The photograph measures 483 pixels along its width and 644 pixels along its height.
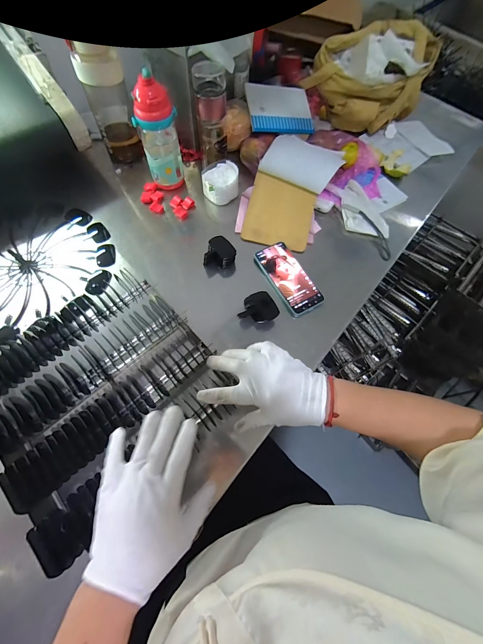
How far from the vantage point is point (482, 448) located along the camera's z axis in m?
0.267

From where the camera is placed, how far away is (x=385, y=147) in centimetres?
73.0

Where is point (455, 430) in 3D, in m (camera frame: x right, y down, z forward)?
(0.245, 0.124, 0.313)

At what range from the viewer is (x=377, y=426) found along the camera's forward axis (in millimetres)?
339

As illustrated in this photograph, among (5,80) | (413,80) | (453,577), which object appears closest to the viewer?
(453,577)

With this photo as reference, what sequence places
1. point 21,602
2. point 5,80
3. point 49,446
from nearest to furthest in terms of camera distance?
point 49,446
point 21,602
point 5,80

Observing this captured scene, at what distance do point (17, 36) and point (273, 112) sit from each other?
22.48 inches

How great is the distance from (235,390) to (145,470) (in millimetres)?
133

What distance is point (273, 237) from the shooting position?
0.604 metres

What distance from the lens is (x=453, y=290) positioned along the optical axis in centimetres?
97.7

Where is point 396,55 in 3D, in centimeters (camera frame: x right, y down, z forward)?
(35.3, -60.7, 62.2)

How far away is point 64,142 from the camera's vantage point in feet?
1.966

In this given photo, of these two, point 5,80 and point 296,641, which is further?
point 5,80

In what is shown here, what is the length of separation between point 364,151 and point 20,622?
44.38 inches

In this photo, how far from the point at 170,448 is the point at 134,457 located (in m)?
0.042

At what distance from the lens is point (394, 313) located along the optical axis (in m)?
1.032

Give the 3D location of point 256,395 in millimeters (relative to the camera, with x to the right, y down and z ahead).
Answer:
(19, 95, 355)

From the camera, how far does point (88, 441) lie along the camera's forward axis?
1.175 ft

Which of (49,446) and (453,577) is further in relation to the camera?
(49,446)

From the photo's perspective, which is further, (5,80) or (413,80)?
(413,80)

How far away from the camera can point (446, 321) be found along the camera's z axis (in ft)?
3.359

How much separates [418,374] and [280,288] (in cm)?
96.9

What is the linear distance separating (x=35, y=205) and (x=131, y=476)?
61.0cm
